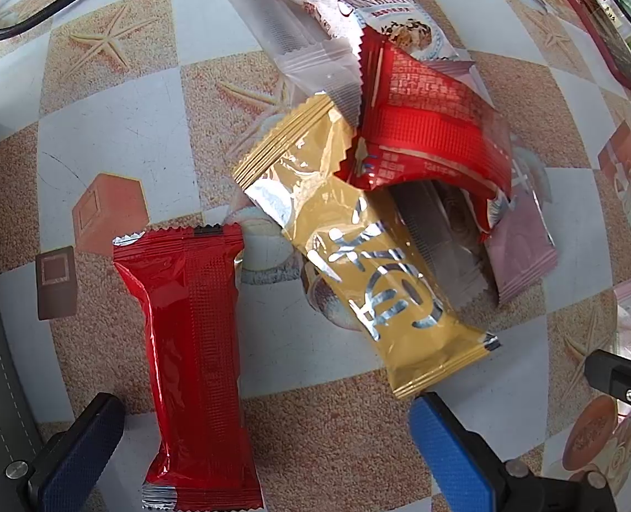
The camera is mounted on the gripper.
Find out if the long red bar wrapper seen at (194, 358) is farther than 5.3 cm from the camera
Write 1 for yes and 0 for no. 1
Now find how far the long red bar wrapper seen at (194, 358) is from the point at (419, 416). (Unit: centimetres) Looks like 7.3 cm.
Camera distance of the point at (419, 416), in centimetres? Close to 9.8 cm.
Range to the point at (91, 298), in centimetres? 9.2 cm, roughly.
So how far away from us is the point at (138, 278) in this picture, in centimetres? About 8.0 cm from the camera.
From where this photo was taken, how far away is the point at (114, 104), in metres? It's 0.097 m away.
